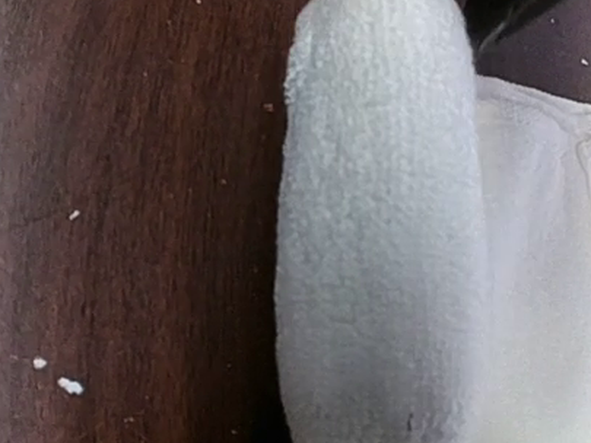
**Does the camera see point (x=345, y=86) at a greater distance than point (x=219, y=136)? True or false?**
false

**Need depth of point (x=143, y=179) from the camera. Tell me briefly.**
Somewhere near 9.4 centimeters.

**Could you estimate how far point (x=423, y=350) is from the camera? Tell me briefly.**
I'd estimate 6.6 centimeters.

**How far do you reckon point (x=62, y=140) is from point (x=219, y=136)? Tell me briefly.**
My estimate is 3.3 centimeters.

